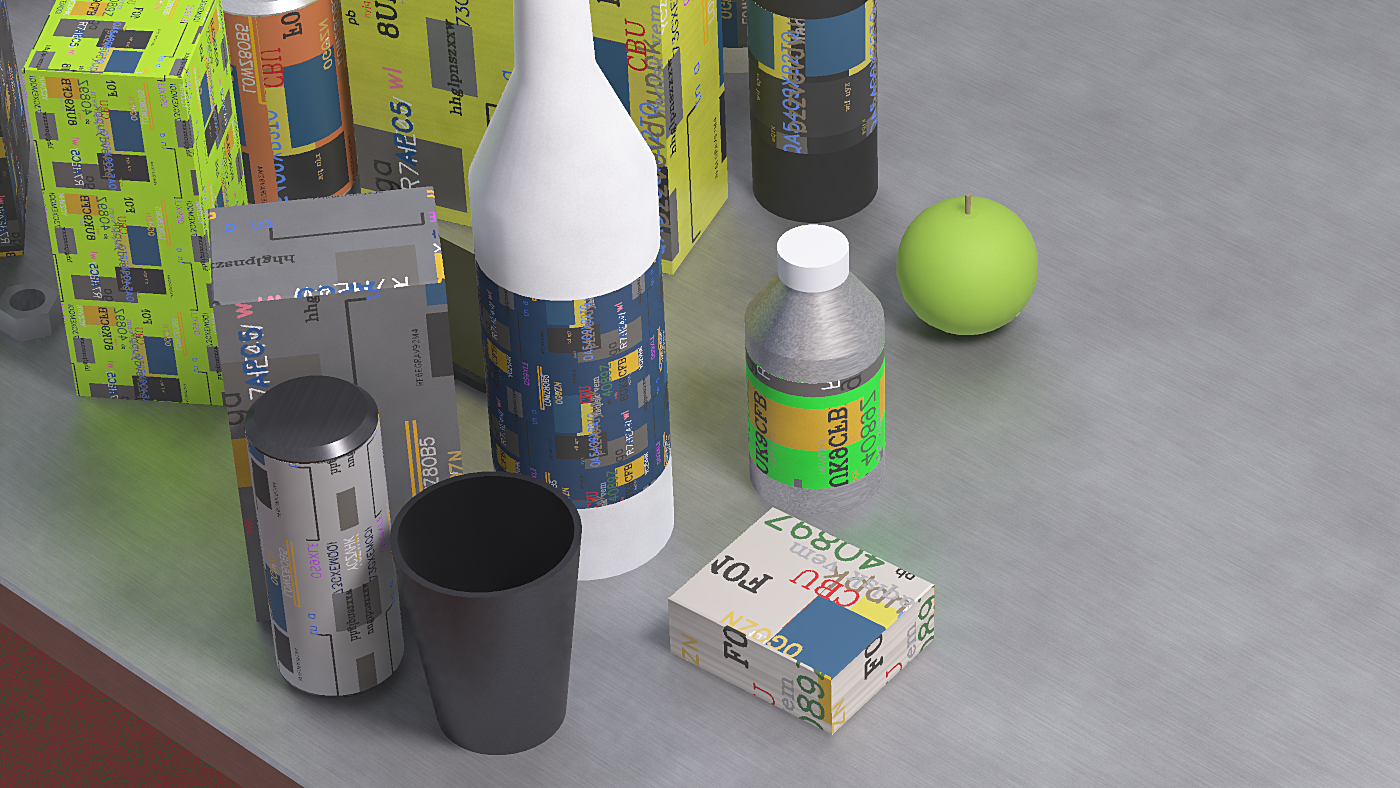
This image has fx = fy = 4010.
What's the distance from my viewpoint to the cup at (x=496, y=636), in cm? Number only.
Answer:
157
What's the z-distance of point (x=366, y=294) from the camera, in cm? Number only.
Answer:
158
I want to know how far the bottle at (x=815, y=379) is from the camera. [cm] Number only.
Answer:
168
Work out how far point (x=457, y=286) is from the camera's viewpoint. [cm] Number only.
Answer:
185
The cup at (x=496, y=636) to the box at (x=136, y=188), how far, in cm? Number only.
Answer:
29
What depth does the camera see the box at (x=136, y=188) at, in cm? Number only.
Answer:
173
What is the direct line distance between point (x=475, y=512) and the bottle at (x=815, y=379), in cm? Number only.
Answer:
16
how far away is the can at (x=325, y=535) from the camera in this shot
[cm] Number only.
Answer:
159
